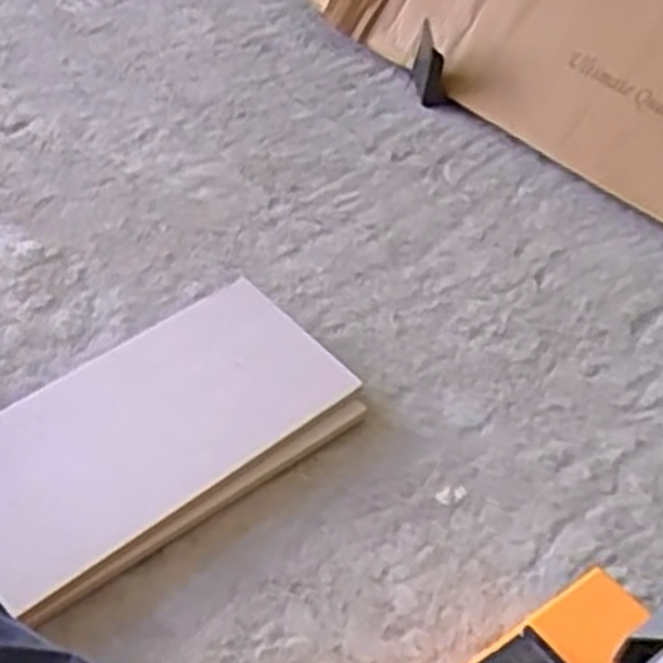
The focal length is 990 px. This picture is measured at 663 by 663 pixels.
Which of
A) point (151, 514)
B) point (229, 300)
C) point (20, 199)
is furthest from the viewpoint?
point (20, 199)

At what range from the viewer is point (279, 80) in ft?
2.854

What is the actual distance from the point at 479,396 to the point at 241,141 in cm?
30.2

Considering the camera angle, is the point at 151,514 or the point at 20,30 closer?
the point at 151,514

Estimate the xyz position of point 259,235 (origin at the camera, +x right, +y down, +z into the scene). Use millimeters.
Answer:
(-54, -70, 725)

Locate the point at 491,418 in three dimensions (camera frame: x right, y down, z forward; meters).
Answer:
(0.097, 0.054, 0.623)

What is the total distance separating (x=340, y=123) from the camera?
0.831 metres

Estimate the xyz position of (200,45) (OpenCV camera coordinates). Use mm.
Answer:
(-122, -265, 910)

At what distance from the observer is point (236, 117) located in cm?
82.5

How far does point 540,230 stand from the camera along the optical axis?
2.466ft

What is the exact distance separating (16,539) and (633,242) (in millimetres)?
484

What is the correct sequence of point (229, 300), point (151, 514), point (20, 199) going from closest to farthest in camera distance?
point (151, 514) < point (229, 300) < point (20, 199)

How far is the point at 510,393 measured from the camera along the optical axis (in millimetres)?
642

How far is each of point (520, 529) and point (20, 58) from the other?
61.4 cm

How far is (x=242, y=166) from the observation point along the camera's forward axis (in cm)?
77.8

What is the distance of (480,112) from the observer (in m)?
0.832

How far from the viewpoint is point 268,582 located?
1.739 ft

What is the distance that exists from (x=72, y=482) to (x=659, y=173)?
0.479m

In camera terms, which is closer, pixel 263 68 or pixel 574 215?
pixel 574 215

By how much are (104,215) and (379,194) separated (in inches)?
8.27

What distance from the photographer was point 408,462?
0.595 metres

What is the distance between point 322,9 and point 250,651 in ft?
2.050

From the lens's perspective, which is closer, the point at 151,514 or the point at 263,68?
the point at 151,514
